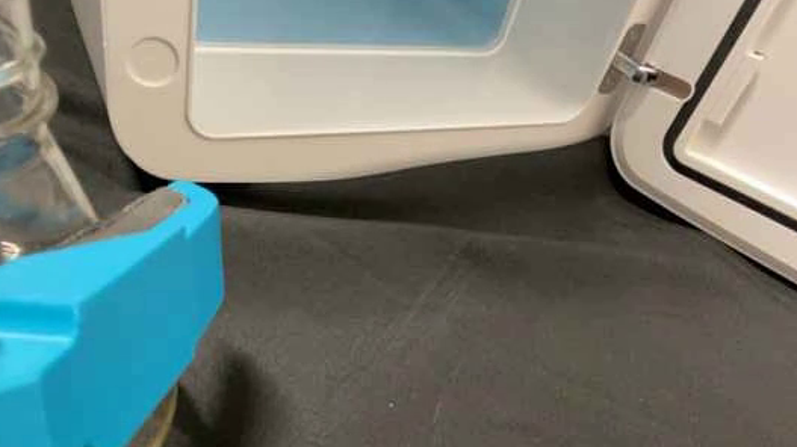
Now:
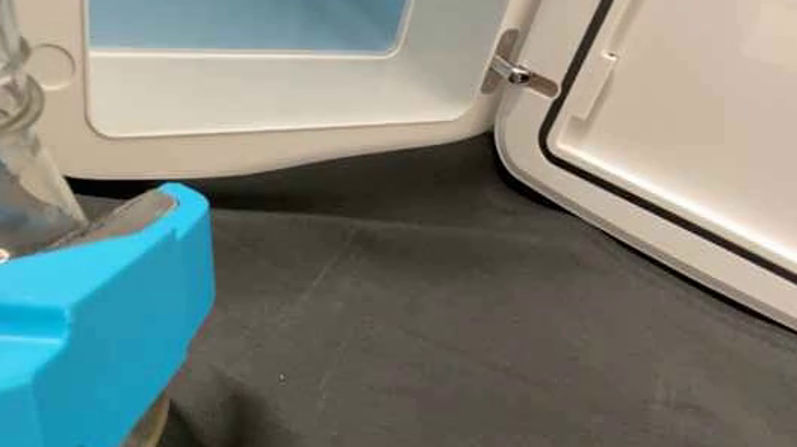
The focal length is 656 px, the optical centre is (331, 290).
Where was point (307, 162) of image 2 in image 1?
[408, 166]
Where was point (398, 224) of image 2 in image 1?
[506, 236]
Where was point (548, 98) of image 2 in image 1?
[678, 100]
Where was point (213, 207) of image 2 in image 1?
[310, 214]
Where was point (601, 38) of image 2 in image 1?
[746, 35]
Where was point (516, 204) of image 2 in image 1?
[633, 216]
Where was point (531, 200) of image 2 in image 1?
[650, 212]
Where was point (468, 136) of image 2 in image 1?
[580, 140]
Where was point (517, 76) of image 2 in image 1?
[643, 75]
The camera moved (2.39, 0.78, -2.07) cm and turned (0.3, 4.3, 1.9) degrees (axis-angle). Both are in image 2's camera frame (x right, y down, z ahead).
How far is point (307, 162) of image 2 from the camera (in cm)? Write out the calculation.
In image 1: (408, 166)
Lens distortion: small
Corrected for the turn = (408, 166) rotated by (-0.3, -4.3, -1.9) degrees = (354, 169)
Disparity in x = 354 - 307 = 47 px
Pixels from centre = 354 - 331 = 23 px
Depth = (focal length * move right - pixels from centre * move ahead) / disparity = (656 * 2.39 - 23 * (-2.07)) / 47 = (1567.84 - (-47.61)) / 47 = 1615.45 / 47 = 34.4 cm
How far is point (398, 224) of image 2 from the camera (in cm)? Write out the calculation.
In image 1: (506, 236)
Lens distortion: small
Corrected for the turn = (506, 236) rotated by (-0.3, -4.3, -1.9) degrees = (452, 235)
Disparity in x = 452 - 398 = 54 px
Pixels from centre = 452 - 331 = 121 px
Depth = (focal length * move right - pixels from centre * move ahead) / disparity = (656 * 2.39 - 121 * (-2.07)) / 54 = (1567.84 - (-250.47)) / 54 = 1818.31 / 54 = 33.7 cm
